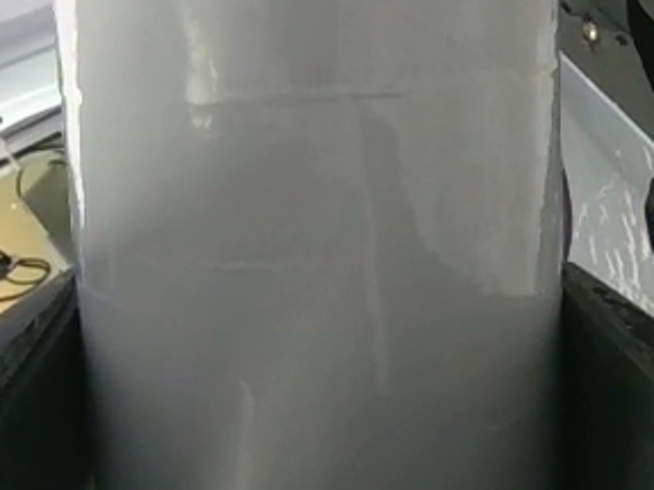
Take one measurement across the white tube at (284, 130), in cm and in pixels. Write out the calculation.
True size ~ 5.3 cm
Endpoints: (72, 136), (555, 124)
Size in pixels = sqrt((555 - 72)**2 + (136 - 124)**2) = 483 px
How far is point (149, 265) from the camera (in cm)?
10.3
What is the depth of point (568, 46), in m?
0.528
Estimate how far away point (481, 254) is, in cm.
10.4
